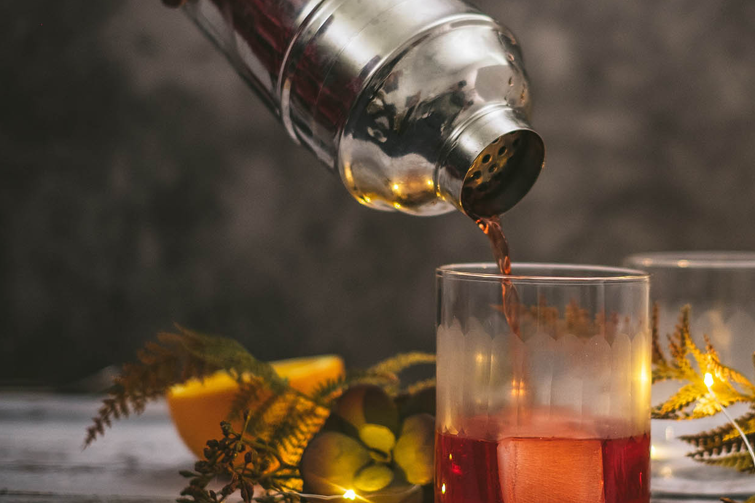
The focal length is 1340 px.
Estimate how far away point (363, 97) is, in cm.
53.9
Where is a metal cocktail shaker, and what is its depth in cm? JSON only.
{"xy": [362, 57], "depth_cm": 54.0}
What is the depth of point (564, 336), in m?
0.490
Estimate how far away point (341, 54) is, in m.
0.547
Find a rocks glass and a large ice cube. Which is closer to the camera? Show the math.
Rocks glass: at (735, 332), depth ≈ 61.9 cm
Large ice cube: at (550, 481), depth ≈ 48.8 cm
Depths: 48.8 < 61.9
Closer: large ice cube
